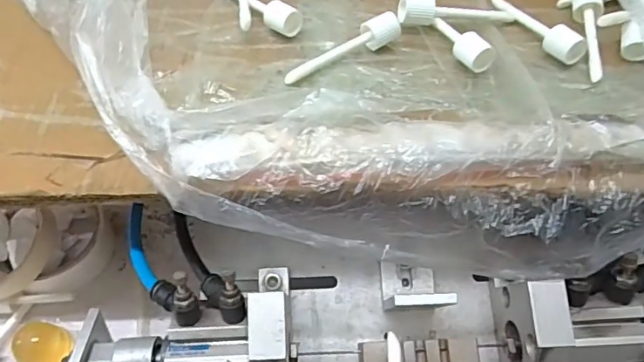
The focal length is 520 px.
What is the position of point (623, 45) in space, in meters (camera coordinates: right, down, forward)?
(0.194, -0.087, 0.340)

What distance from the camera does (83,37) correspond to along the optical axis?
0.953ft

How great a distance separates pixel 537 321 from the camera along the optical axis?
0.28m

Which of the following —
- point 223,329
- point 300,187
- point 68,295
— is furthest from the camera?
point 68,295

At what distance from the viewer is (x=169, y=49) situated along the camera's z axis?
0.35 metres

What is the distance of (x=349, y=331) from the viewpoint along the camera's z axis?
0.35 metres

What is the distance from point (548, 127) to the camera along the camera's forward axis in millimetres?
277

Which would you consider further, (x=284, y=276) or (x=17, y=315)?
(x=17, y=315)

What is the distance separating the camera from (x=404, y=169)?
265mm

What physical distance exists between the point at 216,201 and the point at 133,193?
0.188 ft

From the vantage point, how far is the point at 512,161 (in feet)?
0.89

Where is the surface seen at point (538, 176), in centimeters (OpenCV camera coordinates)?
(11.2, -0.2, 27.1)

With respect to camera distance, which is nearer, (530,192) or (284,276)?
(530,192)

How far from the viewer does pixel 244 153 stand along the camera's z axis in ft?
0.92

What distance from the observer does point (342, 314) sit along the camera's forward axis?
1.152 feet

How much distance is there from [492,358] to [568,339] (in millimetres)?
72

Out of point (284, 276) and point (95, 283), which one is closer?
point (284, 276)

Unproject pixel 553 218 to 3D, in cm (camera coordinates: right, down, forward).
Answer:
(11.9, 1.9, 26.9)

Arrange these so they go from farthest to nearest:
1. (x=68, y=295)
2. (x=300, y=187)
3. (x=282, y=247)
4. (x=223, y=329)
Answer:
(x=68, y=295)
(x=282, y=247)
(x=223, y=329)
(x=300, y=187)

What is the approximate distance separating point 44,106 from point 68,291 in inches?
5.97

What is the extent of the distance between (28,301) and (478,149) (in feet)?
1.15

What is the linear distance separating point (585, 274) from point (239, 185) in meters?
0.20

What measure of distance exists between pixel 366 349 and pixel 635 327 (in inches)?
5.97
